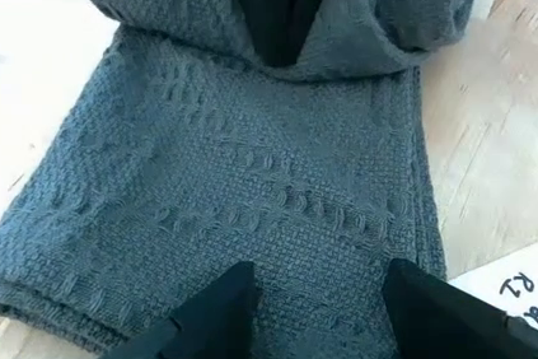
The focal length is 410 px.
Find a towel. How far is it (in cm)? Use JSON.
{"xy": [261, 200], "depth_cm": 13.0}
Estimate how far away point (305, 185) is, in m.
0.133
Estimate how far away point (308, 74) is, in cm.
15.8
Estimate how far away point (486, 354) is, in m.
0.065
